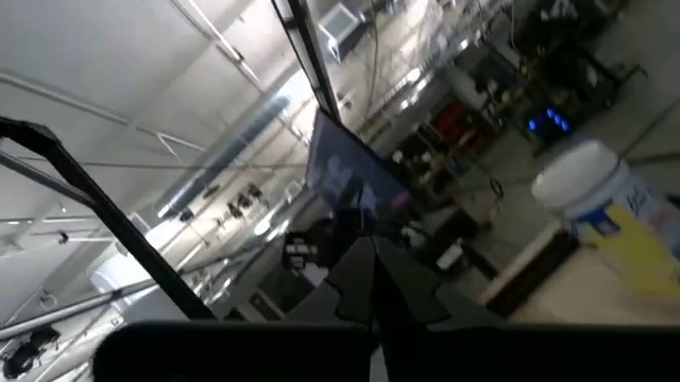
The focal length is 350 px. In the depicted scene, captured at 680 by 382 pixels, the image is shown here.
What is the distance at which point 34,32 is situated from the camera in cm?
187.2

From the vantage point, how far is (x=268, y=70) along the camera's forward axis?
3876 mm

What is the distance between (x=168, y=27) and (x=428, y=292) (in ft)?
9.77

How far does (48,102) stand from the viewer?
2235mm

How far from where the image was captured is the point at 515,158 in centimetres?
495.8

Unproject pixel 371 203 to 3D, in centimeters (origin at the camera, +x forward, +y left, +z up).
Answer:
(127.6, -11.5, -4.0)

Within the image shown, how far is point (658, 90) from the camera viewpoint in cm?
340.0

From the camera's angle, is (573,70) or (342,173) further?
(573,70)

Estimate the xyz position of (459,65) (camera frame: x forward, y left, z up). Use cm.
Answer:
(517.8, -180.1, 192.0)

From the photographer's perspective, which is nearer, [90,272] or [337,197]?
[337,197]

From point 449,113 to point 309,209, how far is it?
2.60 meters

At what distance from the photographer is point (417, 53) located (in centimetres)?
518.6

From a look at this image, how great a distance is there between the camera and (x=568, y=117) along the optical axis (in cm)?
437.3

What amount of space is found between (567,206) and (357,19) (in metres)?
3.99

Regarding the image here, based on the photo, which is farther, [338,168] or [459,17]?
[459,17]

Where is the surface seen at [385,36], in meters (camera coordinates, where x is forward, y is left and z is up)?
(4.873, -0.639, 2.211)

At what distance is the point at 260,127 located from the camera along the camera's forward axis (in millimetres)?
3922

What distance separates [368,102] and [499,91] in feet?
6.25

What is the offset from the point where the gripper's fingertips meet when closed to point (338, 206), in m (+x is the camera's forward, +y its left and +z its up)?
(1.466, 0.018, -0.045)

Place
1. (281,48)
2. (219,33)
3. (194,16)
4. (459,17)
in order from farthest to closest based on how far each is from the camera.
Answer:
(459,17)
(281,48)
(219,33)
(194,16)

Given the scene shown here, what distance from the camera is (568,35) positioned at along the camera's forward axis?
4.32 metres

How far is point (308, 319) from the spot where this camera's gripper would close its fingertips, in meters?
0.05

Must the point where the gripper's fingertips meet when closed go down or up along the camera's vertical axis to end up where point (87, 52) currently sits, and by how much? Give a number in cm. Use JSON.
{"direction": "up", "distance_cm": 90.9}

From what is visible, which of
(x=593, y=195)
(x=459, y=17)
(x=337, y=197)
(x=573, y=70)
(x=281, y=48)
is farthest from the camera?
(x=459, y=17)

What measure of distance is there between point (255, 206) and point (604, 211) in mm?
5184

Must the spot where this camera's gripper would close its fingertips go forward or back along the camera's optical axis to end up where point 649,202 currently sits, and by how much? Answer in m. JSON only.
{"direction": "forward", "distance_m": 0.304}

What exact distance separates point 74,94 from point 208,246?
10.419 ft
